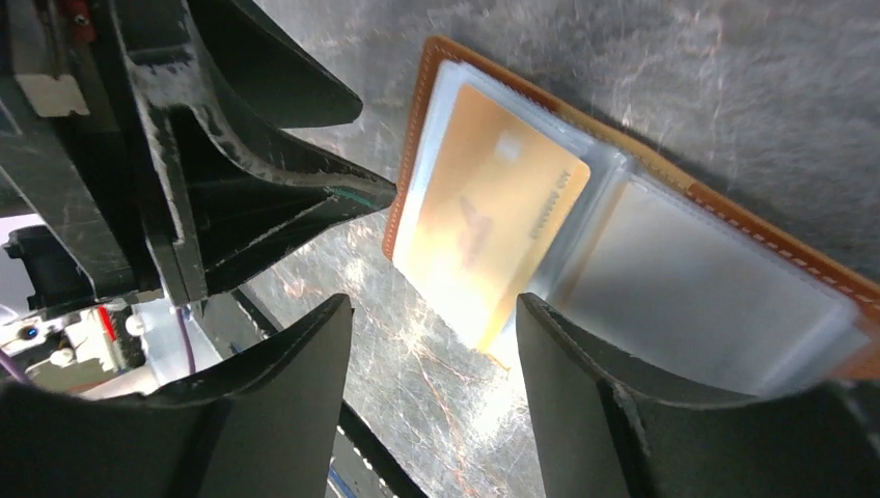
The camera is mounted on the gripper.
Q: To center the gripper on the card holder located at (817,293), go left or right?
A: Right
